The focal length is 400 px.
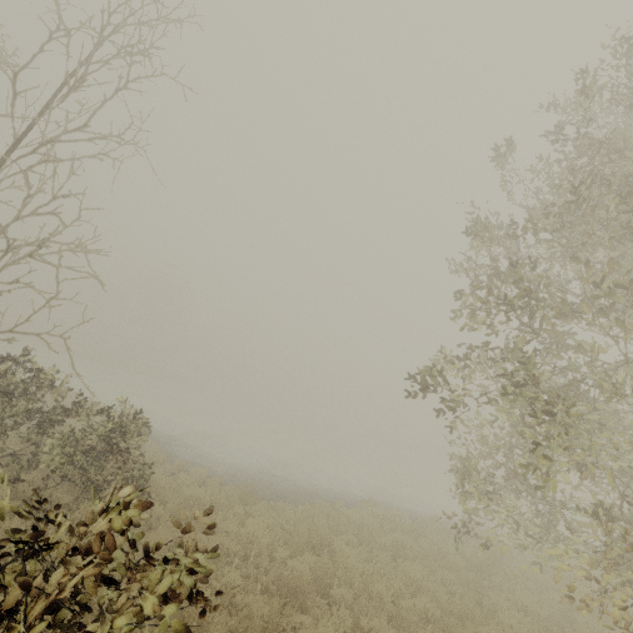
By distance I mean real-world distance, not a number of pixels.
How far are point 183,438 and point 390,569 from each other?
1354 cm

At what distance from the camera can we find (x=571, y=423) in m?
6.42

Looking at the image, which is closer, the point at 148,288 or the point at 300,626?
the point at 300,626

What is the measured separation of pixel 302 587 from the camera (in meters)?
7.77

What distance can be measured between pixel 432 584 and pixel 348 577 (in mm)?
2316

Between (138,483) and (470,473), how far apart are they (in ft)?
25.6

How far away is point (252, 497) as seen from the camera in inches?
462

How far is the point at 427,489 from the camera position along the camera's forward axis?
92.6 ft

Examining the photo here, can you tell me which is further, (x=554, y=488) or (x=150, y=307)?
(x=150, y=307)

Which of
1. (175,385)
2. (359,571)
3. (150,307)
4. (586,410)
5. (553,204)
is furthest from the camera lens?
(150,307)

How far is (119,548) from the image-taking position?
269 centimetres

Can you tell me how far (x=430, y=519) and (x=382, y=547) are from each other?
4.78m

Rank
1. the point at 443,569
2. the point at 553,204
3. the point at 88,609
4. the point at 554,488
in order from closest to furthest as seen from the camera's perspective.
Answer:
the point at 88,609, the point at 554,488, the point at 553,204, the point at 443,569

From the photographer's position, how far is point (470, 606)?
939cm

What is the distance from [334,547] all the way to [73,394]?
16.3 metres

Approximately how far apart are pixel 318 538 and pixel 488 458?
4703mm

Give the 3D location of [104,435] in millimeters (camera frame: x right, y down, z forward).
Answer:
(-4198, 2353, 8144)

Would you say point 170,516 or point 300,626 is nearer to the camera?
point 300,626
